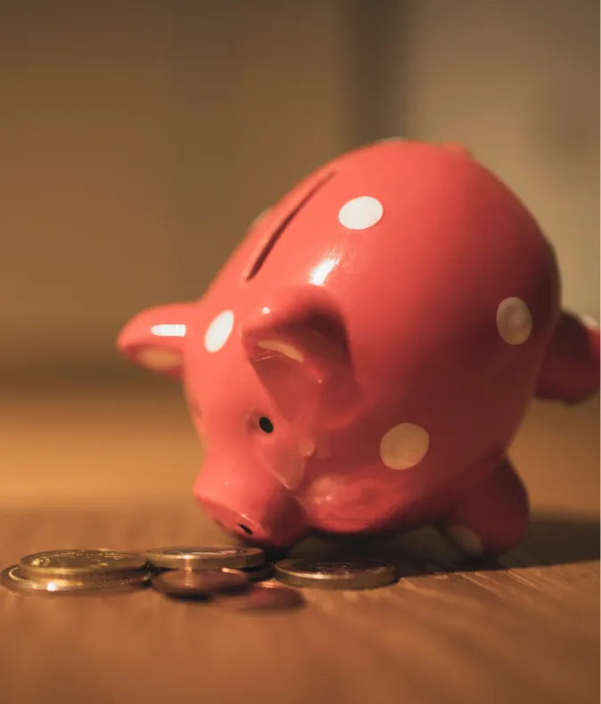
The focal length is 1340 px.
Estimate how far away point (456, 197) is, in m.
0.271
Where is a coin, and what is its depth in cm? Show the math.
Pixel: (79, 563)
Edge pixels: (20, 565), (145, 560)
Size in the image = sqrt((145 - 20)^2 + (565 - 560)^2) = 125 px
Actual size ≈ 2.4 cm
Distance = focal length * actual size / size in the image = 1340 * 2.4 / 125 = 25.7 cm
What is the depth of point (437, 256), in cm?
26.2
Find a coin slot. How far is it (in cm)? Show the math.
Pixel: (283, 227)
Edge pixels: (245, 277), (331, 171)
Size in the image = sqrt((331 - 245)^2 + (277 - 171)^2) = 136 px
Actual size ≈ 2.8 cm
Distance = focal length * actual size / size in the image = 1340 * 2.8 / 136 = 27.6 cm
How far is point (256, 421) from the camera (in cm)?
26.9
